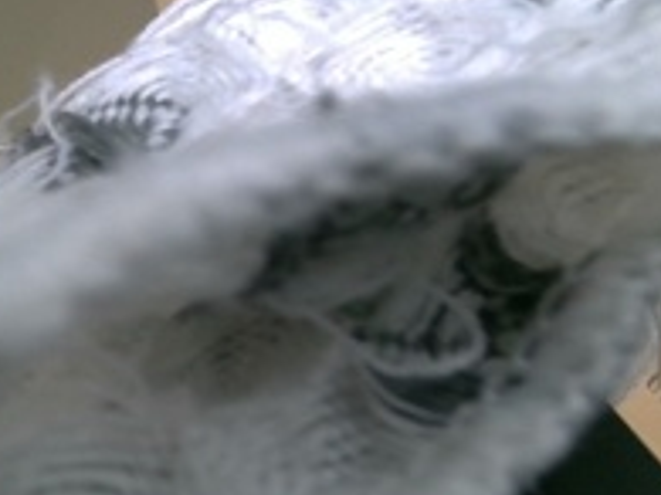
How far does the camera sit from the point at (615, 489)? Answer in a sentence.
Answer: Relative to the camera, the point at (615, 489) sits at a depth of 6.7cm.
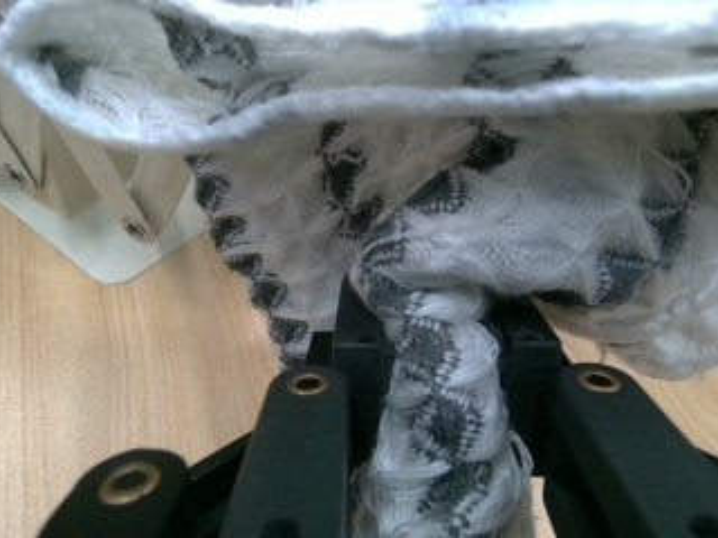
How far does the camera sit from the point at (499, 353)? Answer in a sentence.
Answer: Relative to the camera, the point at (499, 353) sits at a depth of 7.4cm.
